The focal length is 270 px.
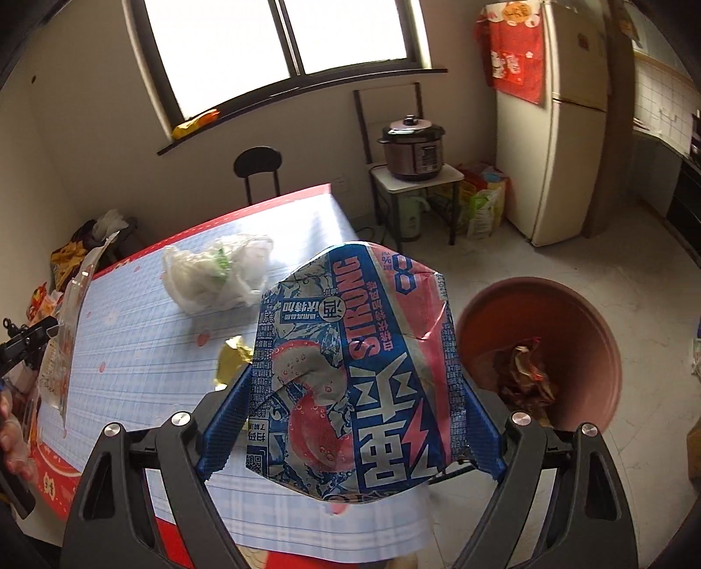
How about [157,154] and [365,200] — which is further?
[365,200]

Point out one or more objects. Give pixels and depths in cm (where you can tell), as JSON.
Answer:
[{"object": "fridge", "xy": [565, 122]}, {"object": "gold foil wrapper", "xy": [234, 359], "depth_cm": 28.6}, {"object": "crumpled white plastic bag", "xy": [215, 272], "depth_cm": 35.0}, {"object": "brown basin", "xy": [569, 302], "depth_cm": 30.0}, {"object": "rice cooker", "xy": [413, 146], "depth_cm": 98.8}]

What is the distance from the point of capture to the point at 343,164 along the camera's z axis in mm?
1377

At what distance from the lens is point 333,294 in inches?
4.85

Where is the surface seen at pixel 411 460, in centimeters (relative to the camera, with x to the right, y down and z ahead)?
(2.4, 6.4, 8.6)

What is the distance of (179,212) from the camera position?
1288mm

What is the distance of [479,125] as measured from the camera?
4.209 ft

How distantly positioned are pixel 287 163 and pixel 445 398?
57.07 inches

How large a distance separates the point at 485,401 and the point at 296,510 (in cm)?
21.1

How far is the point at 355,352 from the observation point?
0.11 meters

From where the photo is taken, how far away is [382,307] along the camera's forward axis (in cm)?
11.4

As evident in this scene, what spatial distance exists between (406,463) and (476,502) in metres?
0.92

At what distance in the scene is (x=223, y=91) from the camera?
1017mm

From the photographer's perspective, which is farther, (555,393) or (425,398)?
(555,393)

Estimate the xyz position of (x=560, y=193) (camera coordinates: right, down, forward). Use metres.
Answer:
(1.087, -0.505, 1.000)

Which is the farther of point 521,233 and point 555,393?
point 521,233

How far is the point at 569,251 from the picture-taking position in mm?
1209

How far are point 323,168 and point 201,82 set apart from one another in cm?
87.6
